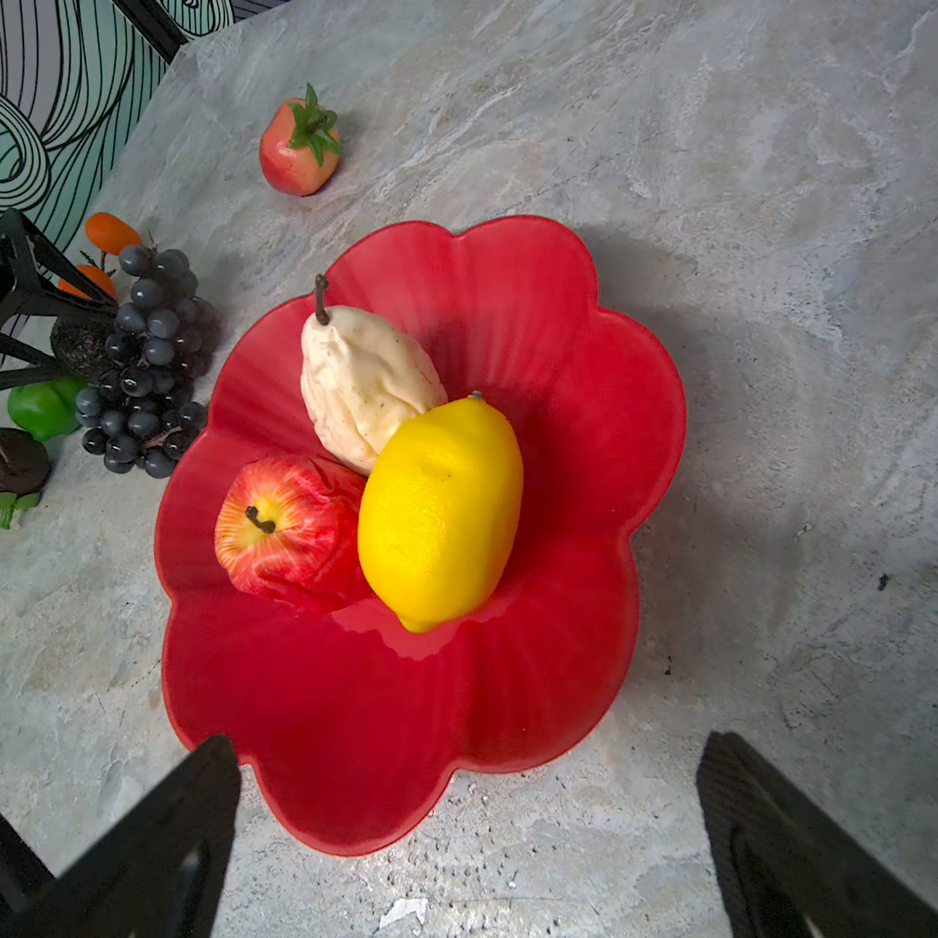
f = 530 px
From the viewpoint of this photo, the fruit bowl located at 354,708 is 22cm away.
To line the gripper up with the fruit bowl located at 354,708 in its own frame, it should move 5cm left and 10cm down.
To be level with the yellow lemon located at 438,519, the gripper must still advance 10cm.
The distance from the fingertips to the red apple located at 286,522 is 15cm.
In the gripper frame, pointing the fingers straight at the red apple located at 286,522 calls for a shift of 7cm left and 3cm down.
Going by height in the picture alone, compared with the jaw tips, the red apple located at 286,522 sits higher.
